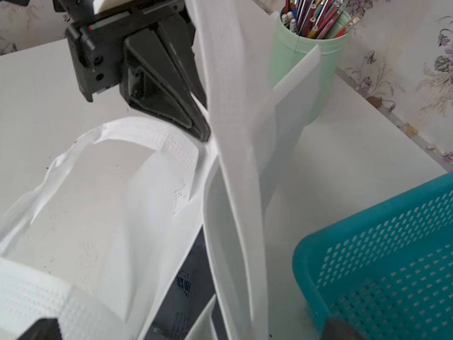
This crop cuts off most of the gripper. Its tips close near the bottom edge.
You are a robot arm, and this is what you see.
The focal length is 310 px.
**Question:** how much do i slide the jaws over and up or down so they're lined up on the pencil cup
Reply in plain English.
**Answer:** 14.5 centimeters to the right and 2.0 centimeters up in the tool frame.

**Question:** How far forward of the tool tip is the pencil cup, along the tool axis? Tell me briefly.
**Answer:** Close to 39.3 centimeters.

